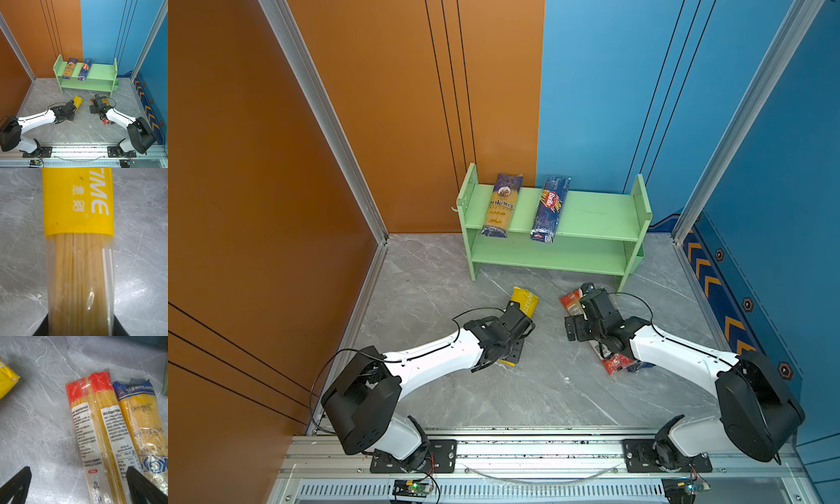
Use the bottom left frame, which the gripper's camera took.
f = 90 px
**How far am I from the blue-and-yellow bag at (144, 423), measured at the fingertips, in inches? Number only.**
4.7

